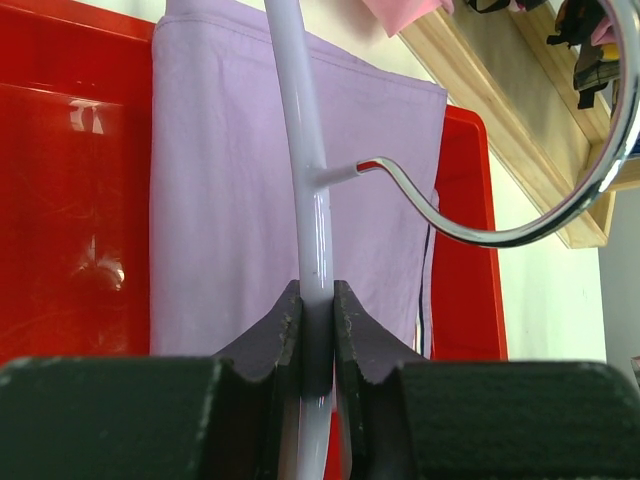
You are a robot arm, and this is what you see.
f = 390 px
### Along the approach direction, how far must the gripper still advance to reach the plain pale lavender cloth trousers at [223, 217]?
Still 6.8 cm.

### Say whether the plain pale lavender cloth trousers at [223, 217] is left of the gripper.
yep

